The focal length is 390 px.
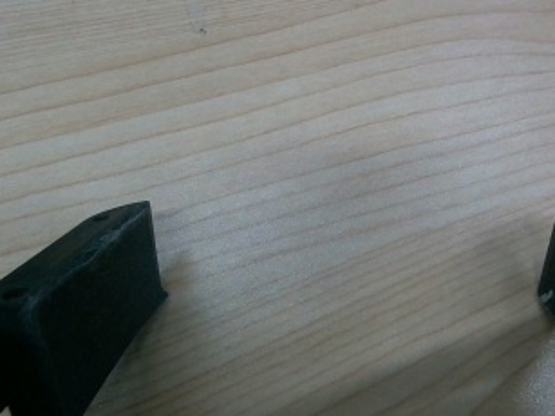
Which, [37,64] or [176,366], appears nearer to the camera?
[176,366]

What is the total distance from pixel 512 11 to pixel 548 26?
15 mm

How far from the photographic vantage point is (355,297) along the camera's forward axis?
0.115m

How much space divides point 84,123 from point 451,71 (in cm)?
13.4

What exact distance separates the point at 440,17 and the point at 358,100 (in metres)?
0.053

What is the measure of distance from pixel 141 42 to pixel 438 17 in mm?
116

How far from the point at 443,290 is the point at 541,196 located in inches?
1.93

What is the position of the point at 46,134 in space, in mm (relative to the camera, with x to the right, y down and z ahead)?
(-78, -25, 140)

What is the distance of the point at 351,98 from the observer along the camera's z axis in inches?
5.50

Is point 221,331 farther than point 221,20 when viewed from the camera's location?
No

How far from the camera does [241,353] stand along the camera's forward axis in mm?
113

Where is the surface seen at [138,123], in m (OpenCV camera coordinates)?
(-0.048, -0.029, 0.140)

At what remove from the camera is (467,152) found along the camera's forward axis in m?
0.131

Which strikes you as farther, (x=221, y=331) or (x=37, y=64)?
(x=37, y=64)

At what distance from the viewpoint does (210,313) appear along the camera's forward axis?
0.117 m

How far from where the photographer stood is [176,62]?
14.8 cm

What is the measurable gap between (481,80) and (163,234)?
0.415 ft

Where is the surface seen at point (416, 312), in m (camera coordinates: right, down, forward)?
(0.041, 0.031, 0.113)

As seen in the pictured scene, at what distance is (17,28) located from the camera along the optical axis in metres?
0.156

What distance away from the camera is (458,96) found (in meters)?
0.139

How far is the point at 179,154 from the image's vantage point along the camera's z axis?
135 mm
